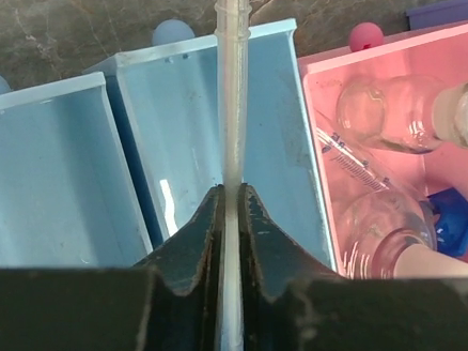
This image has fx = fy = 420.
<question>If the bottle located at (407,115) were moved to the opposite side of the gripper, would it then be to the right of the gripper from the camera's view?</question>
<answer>no</answer>
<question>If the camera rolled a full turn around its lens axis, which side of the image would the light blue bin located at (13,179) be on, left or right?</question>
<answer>left</answer>
